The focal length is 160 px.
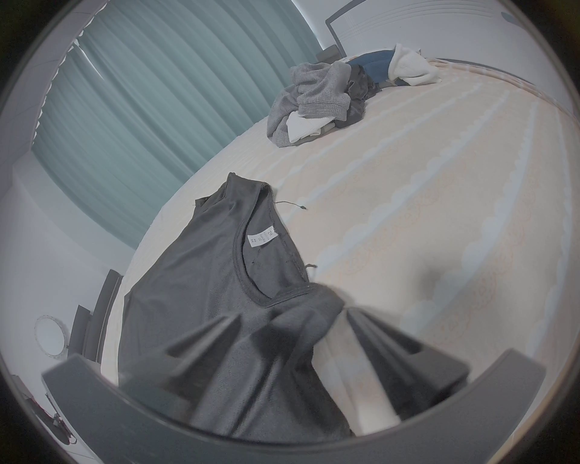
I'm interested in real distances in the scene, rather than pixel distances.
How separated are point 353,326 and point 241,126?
1.57m

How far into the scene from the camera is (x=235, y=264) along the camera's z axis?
16.3 centimetres

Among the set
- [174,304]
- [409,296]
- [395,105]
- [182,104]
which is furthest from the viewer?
[182,104]

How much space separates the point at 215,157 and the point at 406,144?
1.11 m

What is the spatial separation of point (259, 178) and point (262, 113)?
129.9 cm

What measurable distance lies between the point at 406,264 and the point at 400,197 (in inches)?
2.49

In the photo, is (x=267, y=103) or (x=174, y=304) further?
(x=267, y=103)

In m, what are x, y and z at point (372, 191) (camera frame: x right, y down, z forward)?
(0.082, -0.039, 0.140)

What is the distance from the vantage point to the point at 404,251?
9.6 centimetres

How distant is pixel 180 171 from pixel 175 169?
0.05 meters

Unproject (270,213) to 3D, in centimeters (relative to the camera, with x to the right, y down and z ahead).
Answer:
(-2.2, -2.3, 19.1)

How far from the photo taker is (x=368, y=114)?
0.24m

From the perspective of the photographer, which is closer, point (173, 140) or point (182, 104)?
point (182, 104)

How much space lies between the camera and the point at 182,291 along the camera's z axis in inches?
7.80

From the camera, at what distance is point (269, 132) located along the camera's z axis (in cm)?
37.0

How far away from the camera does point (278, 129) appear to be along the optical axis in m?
0.32

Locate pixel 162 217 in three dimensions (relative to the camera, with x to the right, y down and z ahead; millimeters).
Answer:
(-780, -87, 803)

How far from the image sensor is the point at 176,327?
0.16 meters

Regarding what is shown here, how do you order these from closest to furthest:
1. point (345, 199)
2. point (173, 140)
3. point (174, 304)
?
point (345, 199), point (174, 304), point (173, 140)

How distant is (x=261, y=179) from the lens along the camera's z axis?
281 mm

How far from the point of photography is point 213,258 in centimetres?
19.8

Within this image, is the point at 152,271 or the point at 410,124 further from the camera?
the point at 152,271
